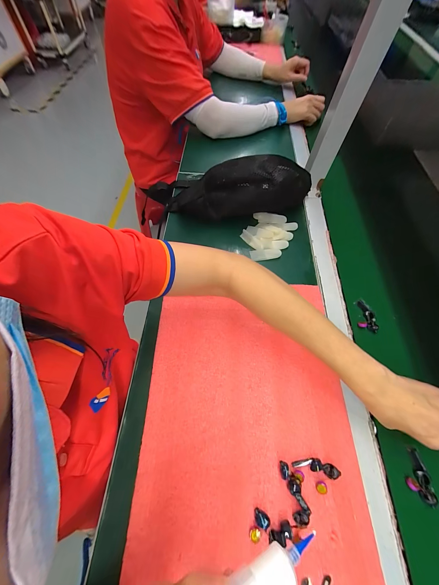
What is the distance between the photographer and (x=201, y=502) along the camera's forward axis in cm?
26.0

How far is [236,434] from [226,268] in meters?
0.212

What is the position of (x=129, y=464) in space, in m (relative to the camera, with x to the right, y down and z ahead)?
(-0.110, 0.211, 0.280)

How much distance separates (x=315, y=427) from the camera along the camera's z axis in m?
0.300

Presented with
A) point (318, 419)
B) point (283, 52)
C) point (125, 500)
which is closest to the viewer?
point (125, 500)

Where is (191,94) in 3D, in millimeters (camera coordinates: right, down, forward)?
(-73, -518, 599)

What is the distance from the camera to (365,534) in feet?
0.821

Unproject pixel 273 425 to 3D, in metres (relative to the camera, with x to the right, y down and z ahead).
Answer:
(0.070, 0.173, 0.298)

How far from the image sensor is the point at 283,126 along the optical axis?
0.665 m

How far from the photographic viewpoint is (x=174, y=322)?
0.366m

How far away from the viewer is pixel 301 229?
0.476 meters

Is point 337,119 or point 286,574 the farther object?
point 337,119

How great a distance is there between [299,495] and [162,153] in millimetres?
927

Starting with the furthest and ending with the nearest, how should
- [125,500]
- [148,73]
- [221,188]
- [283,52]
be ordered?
[283,52] → [148,73] → [221,188] → [125,500]

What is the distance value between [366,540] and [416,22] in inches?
70.27

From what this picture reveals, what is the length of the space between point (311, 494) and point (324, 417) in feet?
0.280

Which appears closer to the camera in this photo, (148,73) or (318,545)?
(318,545)

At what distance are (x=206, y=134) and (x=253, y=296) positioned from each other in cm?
68.0

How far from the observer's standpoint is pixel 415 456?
0.293 metres

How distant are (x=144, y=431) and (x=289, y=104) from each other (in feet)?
2.809

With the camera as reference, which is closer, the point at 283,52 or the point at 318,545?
the point at 318,545

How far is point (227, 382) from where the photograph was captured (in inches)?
12.71

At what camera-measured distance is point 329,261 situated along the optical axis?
1.440ft
